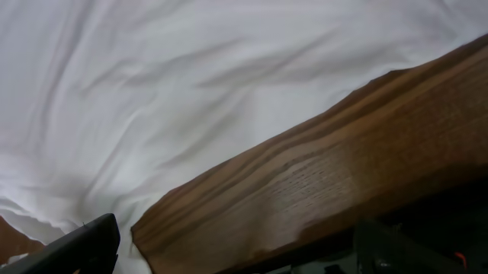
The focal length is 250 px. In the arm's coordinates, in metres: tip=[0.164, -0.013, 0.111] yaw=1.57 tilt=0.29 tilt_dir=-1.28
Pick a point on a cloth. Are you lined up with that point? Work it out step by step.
Cloth: at (151, 84)
Where the gripper would land: (285, 106)
Offset right in the picture ~ -0.124 m
Offset up in the picture ~ 0.007 m
Picture right, in the arm's axes = (cos(yaw), sin(yaw)) = (cos(1.57), sin(1.57)) = (0.001, 1.000)
Picture up, in the arm's axes = (-sin(yaw), cos(yaw)) = (-1.000, 0.001)
Move = offset right * picture right + offset up * picture up = -0.124 * (0.001, 1.000) + 0.007 * (-1.000, 0.001) = (-0.007, -0.124) m
Target = tip + move = (0.164, -0.013) + (-0.007, -0.124) = (0.157, -0.137) m
Distance to move = sqrt((-0.007)**2 + (-0.124)**2) = 0.124 m
Lined up (within 0.02 m)? 0.124 >= 0.02, so no
